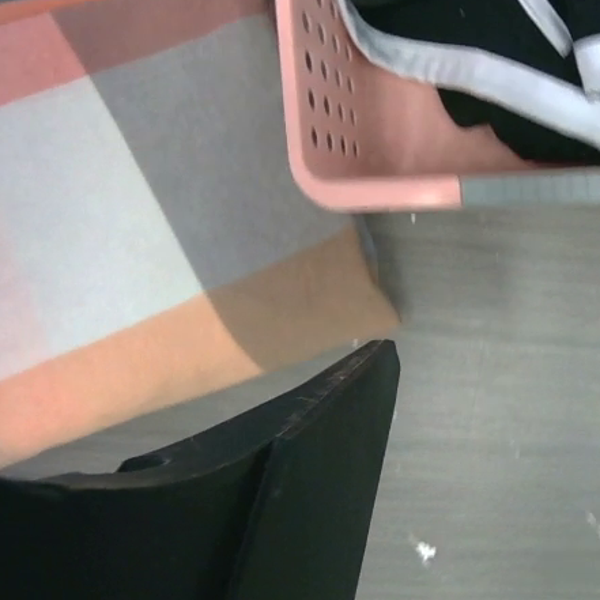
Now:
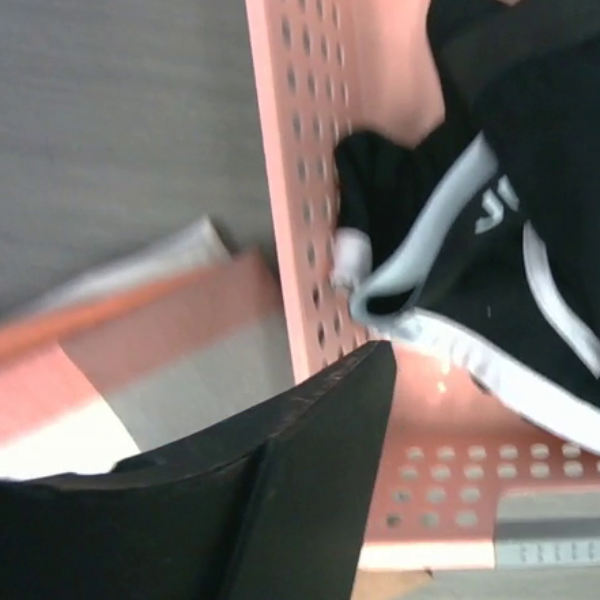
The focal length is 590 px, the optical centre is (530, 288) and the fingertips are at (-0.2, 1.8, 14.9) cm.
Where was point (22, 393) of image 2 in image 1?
[11, 56]
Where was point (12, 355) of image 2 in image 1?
[5, 21]
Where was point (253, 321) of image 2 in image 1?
[239, 22]
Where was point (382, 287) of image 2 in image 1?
out of view
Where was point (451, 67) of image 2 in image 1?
out of view
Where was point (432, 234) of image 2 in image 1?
out of view
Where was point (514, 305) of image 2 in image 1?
[486, 0]
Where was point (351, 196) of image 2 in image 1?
out of view
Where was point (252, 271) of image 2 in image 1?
out of view
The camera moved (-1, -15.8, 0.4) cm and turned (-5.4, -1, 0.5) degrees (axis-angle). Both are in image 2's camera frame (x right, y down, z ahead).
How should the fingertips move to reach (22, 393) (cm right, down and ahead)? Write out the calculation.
Match in image 1: (11, 56)
Lens distortion: small
Corrected for the turn = (11, 56) rotated by (5.4, 1, -0.5) degrees = (5, -2)
Parallax in y = -2 - 393 = -395 px
Pixels from centre = -2 - 288 = -290 px
Depth = (focal length * move down - pixels from centre * move ahead) / parallax = (590 * (-15.8) - (-290) * 0.4) / (-395) = (-9322 - (-116)) / (-395) = -9206 / (-395) = 23.3 cm
Right of the camera: about -20.3 cm
Down from the camera: about 4.2 cm
From the fingertips = (right, down, depth) - fingertips = (-20.3, 4.2, 23.3) - (-0.2, 1.8, 14.9) = (-20.1, 2.4, 8.4) cm
Between the fingers? no
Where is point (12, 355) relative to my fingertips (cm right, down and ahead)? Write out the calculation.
Match in image 1: (5, 21)
Lens distortion: small
Corrected for the turn = (5, 21) rotated by (5.4, 1, -0.5) degrees = (-4, -39)
Parallax in y = -39 - 355 = -394 px
Pixels from centre = -39 - 288 = -327 px
Depth = (focal length * move down - pixels from centre * move ahead) / parallax = (590 * (-15.8) - (-327) * 0.4) / (-394) = (-9322 - (-130.8)) / (-394) = -9191.2 / (-394) = 23.3 cm
Right of the camera: about -20.7 cm
Down from the camera: about 2.7 cm
From the fingertips = (right, down, depth) - fingertips = (-20.7, 2.7, 23.3) - (-0.2, 1.8, 14.9) = (-20.5, 0.9, 8.4) cm
Between the fingers? no
